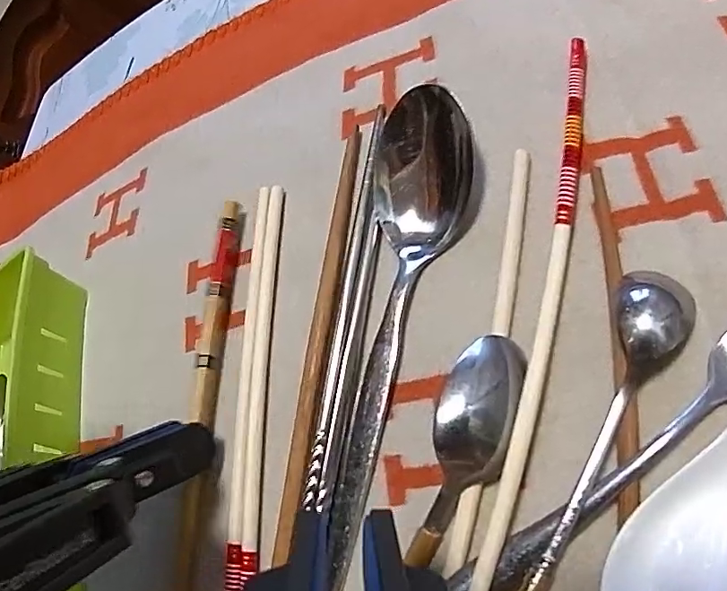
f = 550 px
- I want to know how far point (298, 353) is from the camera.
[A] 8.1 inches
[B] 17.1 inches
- [A]
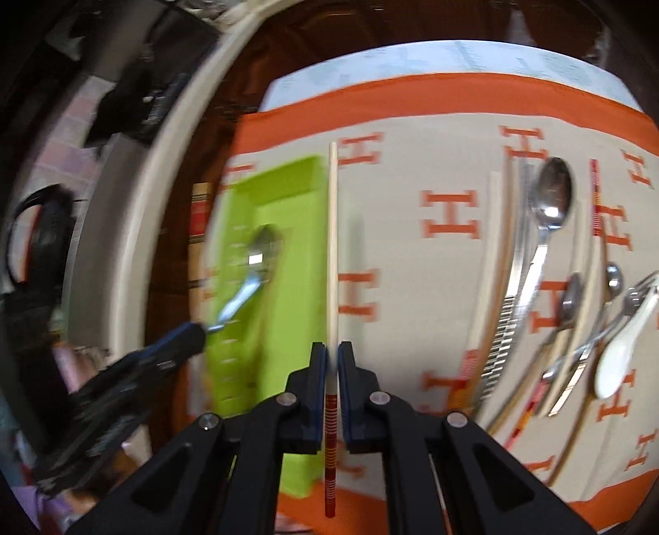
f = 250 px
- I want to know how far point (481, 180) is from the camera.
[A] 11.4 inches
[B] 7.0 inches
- [B]
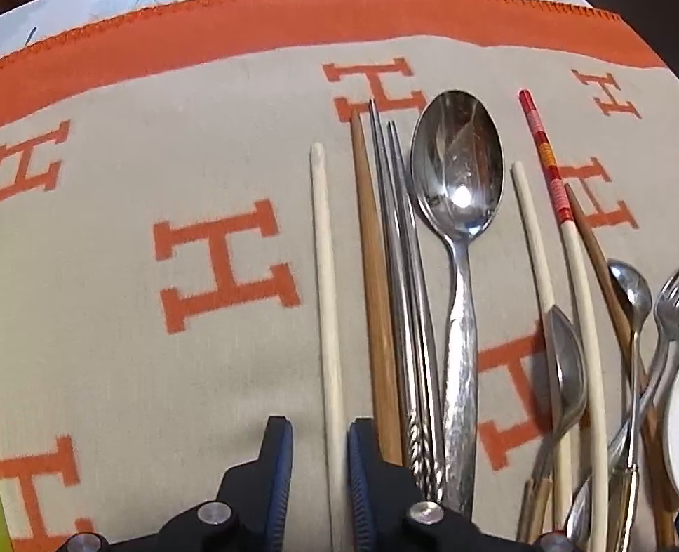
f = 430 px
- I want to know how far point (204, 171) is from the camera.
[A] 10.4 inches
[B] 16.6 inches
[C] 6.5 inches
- [C]
